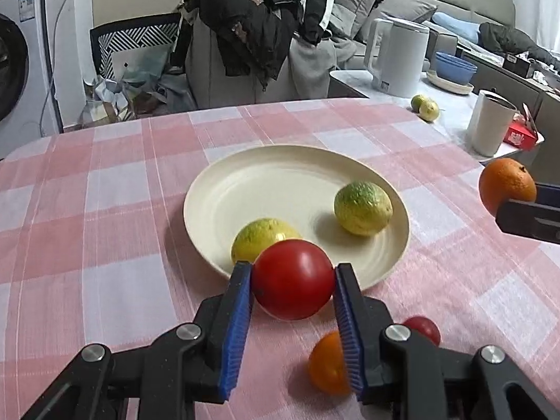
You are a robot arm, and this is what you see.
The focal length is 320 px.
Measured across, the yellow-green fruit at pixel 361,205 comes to 0.047 meters.
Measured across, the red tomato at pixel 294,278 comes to 0.030 meters.
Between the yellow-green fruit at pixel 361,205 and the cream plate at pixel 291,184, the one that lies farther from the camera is the cream plate.
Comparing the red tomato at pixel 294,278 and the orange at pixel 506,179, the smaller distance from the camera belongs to the red tomato.
